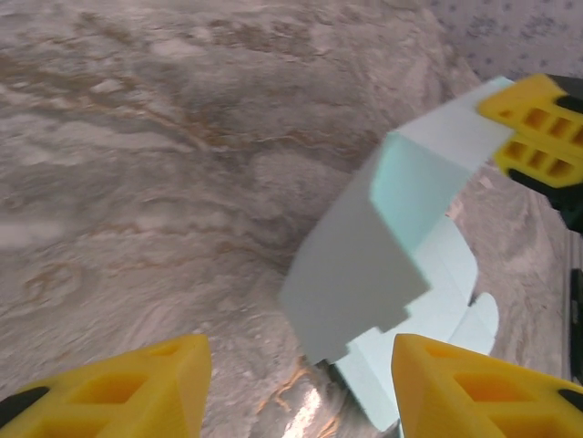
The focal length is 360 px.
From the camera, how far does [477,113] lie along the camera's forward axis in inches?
7.89

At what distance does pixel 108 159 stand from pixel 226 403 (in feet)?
0.468

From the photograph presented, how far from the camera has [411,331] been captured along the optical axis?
0.915ft

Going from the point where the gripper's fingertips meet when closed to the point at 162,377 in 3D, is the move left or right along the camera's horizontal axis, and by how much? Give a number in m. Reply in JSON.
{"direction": "left", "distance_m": 0.027}

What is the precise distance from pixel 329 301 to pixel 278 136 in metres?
0.150

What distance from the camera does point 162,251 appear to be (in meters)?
0.191

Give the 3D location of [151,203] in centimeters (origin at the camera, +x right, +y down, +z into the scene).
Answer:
(-7.9, -0.9, 19.6)

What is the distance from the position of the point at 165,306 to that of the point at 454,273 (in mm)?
266

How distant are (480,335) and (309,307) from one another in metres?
0.228

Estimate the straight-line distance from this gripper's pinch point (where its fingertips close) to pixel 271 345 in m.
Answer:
0.124

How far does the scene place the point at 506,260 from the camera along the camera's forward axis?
1.434 ft

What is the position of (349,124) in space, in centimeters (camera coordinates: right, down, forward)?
(5.0, -8.9, 33.6)

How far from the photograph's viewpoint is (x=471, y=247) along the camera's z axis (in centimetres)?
39.5

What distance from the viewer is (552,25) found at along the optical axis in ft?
1.906

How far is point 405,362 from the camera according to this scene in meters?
0.082

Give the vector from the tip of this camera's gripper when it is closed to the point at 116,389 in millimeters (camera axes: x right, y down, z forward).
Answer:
(-38, 0, -21)

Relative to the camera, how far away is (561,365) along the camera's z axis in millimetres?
426

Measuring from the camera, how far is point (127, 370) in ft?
0.232

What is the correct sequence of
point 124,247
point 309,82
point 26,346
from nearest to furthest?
point 26,346 < point 124,247 < point 309,82

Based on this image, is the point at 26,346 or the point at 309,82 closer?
the point at 26,346

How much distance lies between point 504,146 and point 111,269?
8.72 inches

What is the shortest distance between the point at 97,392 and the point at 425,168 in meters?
0.139

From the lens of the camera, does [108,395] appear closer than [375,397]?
Yes

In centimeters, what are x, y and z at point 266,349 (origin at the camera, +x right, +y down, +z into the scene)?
(-1.7, 7.5, 20.7)

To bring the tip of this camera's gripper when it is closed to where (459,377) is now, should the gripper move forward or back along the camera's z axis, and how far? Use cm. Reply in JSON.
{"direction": "back", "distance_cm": 2.4}

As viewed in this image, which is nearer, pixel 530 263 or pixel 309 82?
pixel 309 82

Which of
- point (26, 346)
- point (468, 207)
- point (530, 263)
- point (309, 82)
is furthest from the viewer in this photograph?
point (530, 263)
